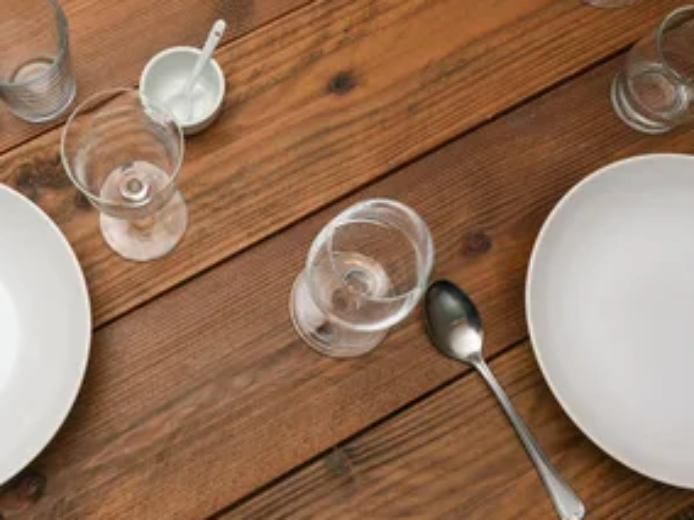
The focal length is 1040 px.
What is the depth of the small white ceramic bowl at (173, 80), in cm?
112.5
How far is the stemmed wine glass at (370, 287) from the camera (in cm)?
102.5
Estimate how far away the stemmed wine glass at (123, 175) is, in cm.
106.8
